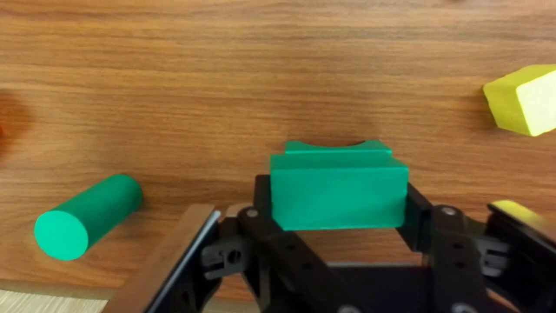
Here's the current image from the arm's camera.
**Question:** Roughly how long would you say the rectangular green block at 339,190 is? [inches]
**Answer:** 2.4 in

